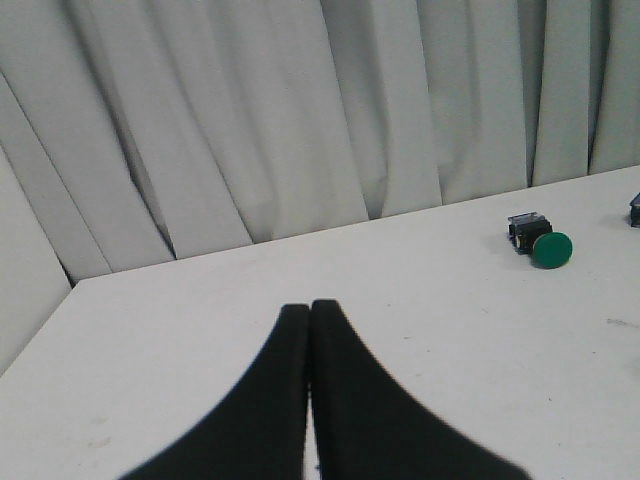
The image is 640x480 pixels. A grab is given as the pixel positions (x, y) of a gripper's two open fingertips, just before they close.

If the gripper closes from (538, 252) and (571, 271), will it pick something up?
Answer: Yes

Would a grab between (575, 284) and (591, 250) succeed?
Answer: No

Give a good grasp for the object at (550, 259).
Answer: [[512, 262], [593, 257]]

